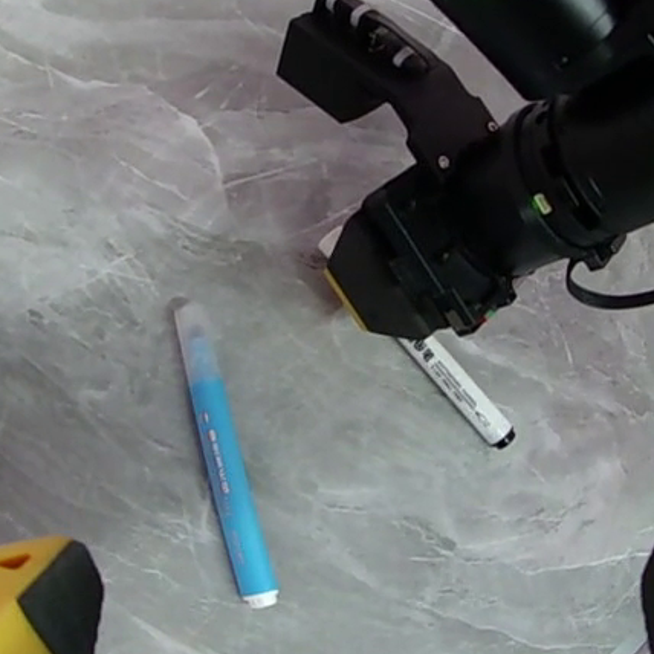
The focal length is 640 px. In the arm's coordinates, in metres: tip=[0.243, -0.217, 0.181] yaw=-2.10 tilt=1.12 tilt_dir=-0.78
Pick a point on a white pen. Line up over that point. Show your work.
White pen: at (460, 390)
Where the gripper would land: (178, 599)
Error right in the picture ≈ 0.133 m
Error up in the picture ≈ 0.115 m
Picture right, in the arm's axes = (cos(yaw), sin(yaw)) = (cos(-2.10), sin(-2.10)) = (-0.505, -0.863)
Picture up, in the arm's axes = (-sin(yaw), cos(yaw)) = (0.863, -0.505)
Move = error right × picture right + error up × picture up = 0.133 × (-0.505, -0.863) + 0.115 × (0.863, -0.505) = (0.032, -0.173) m
Goal = tip + move = (0.243, -0.217) + (0.032, -0.173) = (0.275, -0.390) m
Length of the move = √(0.032² + (-0.173)²) = 0.176 m
Lined up to begin with (within 0.02 m)? 0.176 ≥ 0.02, so no
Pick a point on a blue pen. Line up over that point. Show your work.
Blue pen: at (223, 459)
Where the gripper would land: (178, 599)
Error right in the picture ≈ 0.012 m
Error up in the picture ≈ 0.060 m
Picture right, in the arm's axes = (cos(yaw), sin(yaw)) = (cos(-2.10), sin(-2.10)) = (-0.505, -0.863)
Picture up, in the arm's axes = (-sin(yaw), cos(yaw)) = (0.863, -0.505)
Move = error right × picture right + error up × picture up = 0.012 × (-0.505, -0.863) + 0.060 × (0.863, -0.505) = (0.046, -0.041) m
Goal = tip + move = (0.243, -0.217) + (0.046, -0.041) = (0.289, -0.258) m
Length of the move = √(0.046² + (-0.041)²) = 0.062 m
Lined up to begin with (within 0.02 m)? 0.062 ≥ 0.02, so no
